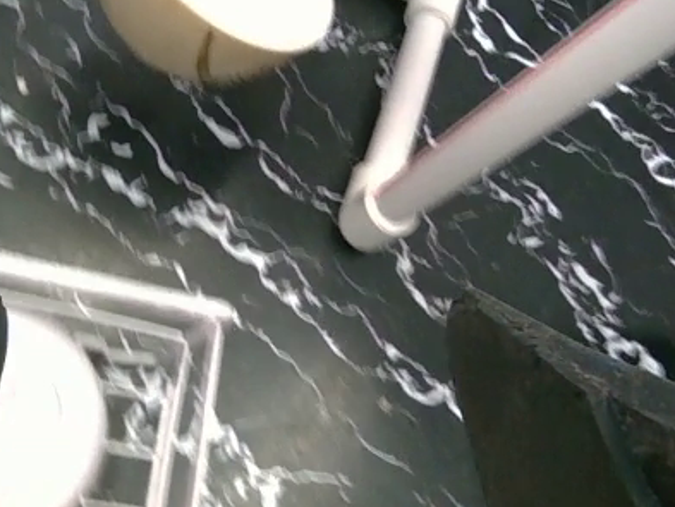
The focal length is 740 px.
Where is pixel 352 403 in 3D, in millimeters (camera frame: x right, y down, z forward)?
(7, 86, 439)

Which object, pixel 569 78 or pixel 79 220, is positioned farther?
pixel 79 220

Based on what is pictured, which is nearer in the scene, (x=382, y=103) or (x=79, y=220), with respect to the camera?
(x=79, y=220)

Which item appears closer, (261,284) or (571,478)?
(571,478)

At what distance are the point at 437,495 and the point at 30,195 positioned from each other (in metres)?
0.288

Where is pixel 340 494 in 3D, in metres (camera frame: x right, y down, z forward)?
(0.000, 0.132, 0.422)

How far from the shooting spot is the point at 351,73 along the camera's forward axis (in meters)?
0.503

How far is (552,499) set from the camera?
0.108 metres

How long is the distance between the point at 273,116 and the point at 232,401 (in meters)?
0.180

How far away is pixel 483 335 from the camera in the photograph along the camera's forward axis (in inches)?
5.27

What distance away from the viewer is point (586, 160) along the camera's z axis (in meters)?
0.571

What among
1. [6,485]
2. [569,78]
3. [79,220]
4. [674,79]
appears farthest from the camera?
[674,79]

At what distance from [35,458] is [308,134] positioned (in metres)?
0.273

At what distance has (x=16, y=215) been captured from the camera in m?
0.384

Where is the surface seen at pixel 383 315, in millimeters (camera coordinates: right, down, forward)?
(27, 37, 464)

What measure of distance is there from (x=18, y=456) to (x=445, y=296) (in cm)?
29.1

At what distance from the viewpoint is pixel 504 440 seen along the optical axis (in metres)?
0.125

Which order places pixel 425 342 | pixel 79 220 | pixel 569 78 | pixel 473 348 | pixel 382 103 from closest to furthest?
pixel 473 348, pixel 569 78, pixel 79 220, pixel 425 342, pixel 382 103

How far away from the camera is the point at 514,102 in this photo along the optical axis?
315mm

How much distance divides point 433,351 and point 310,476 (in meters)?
0.111

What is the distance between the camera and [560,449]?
10.5 cm

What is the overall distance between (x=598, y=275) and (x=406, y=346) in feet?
0.539

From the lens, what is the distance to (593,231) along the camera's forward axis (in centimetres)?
55.3
